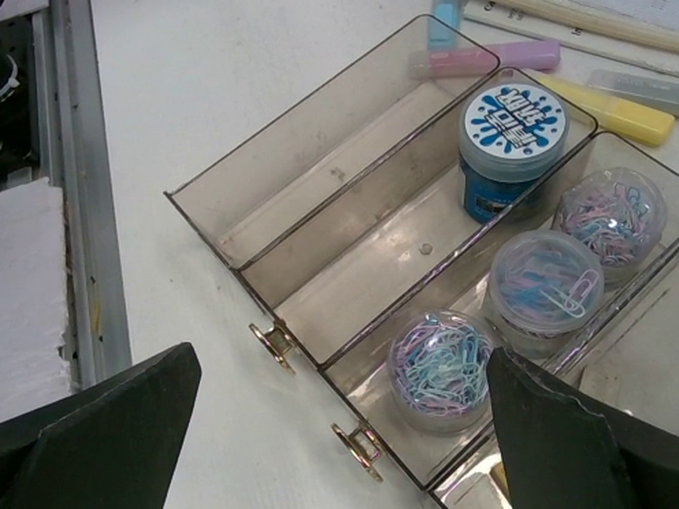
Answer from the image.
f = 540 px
If the yellow-and-orange highlighter located at (665, 100) were slid straight toward the pink highlighter located at (531, 55), would it move right or left across the image?
left
Coming at the pink highlighter located at (531, 55) from the side opposite the yellow-and-orange highlighter located at (665, 100): is that the left or right in the camera image?
left
